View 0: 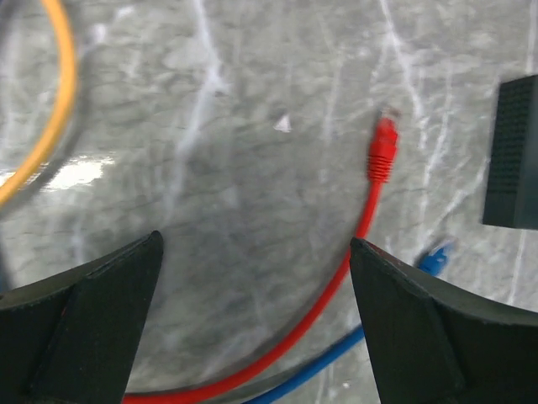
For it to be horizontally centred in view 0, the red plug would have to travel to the left.
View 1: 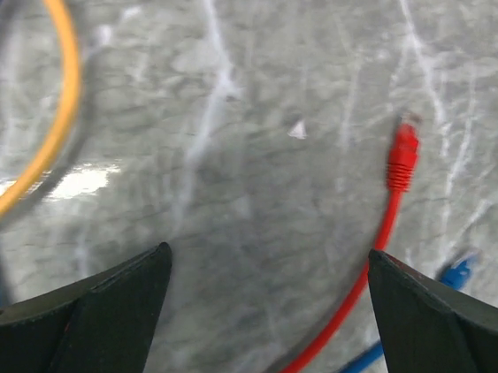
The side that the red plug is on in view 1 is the right.
